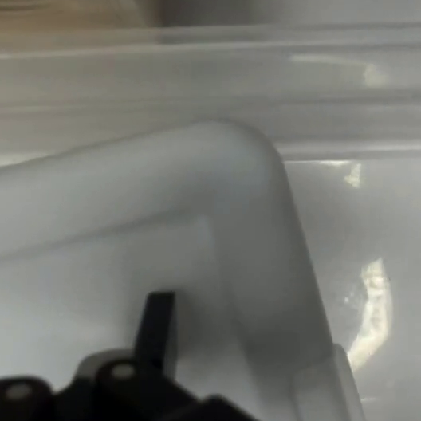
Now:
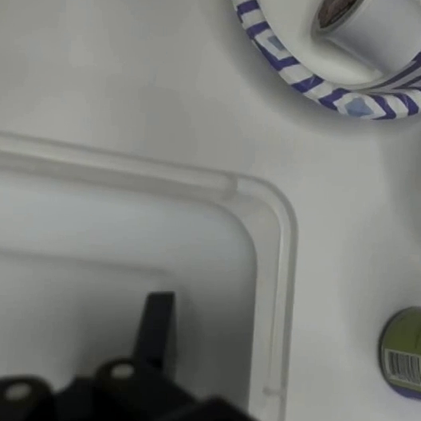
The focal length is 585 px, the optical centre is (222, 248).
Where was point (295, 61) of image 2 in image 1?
out of view
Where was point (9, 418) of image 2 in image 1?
on the gripper
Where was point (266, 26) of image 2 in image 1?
out of view
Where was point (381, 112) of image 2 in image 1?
out of view
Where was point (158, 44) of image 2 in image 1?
out of view
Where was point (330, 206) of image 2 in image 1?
out of view
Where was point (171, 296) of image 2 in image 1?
moved
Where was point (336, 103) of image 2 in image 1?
out of view
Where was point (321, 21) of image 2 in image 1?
out of view
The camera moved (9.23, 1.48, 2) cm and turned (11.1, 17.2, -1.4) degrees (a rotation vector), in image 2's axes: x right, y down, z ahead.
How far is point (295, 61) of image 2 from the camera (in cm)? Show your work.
Match in image 1: out of view, so can't triangulate
Depth ~ 28.0 cm
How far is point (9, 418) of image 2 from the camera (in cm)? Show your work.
Match in image 1: it moves with the camera, so can't triangulate
Depth ~ 10.0 cm
